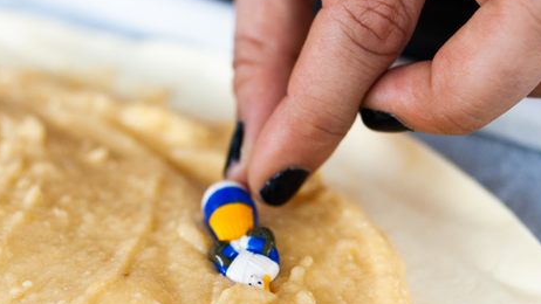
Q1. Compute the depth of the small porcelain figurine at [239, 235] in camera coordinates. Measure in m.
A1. 0.249 m

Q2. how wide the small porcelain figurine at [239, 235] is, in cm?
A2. 1.4 cm

